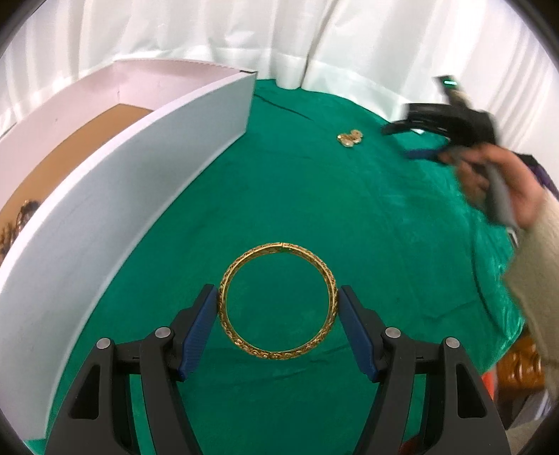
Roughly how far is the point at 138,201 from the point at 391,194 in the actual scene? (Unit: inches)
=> 12.4 inches.
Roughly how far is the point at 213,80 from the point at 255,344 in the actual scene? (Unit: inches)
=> 12.3 inches.
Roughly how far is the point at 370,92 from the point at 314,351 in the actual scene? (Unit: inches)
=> 24.5 inches.
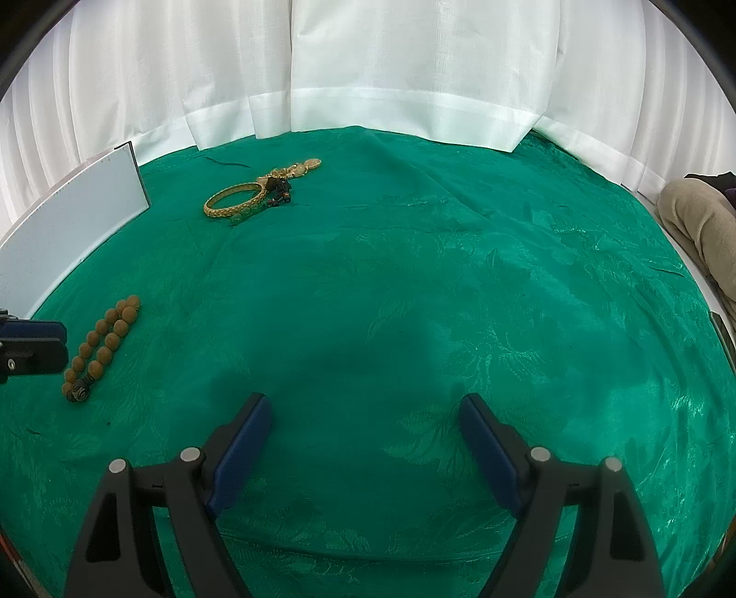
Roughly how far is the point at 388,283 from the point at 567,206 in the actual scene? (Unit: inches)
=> 10.8 inches.
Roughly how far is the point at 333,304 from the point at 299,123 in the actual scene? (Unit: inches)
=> 17.7 inches.
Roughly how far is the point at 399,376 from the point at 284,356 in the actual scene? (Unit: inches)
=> 2.1 inches.
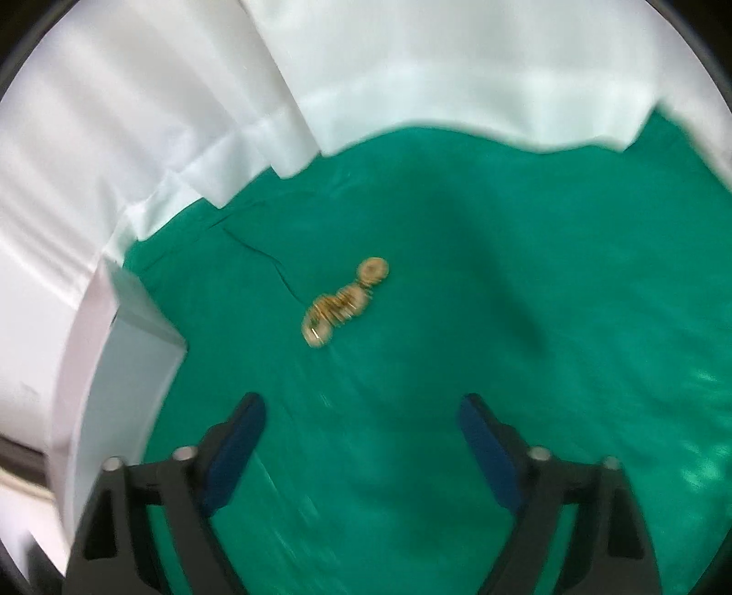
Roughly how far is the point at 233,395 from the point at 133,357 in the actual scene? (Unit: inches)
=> 4.7 inches.
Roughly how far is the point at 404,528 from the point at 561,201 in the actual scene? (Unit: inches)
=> 10.8 inches.
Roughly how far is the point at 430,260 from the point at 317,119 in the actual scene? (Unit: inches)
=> 9.0 inches.
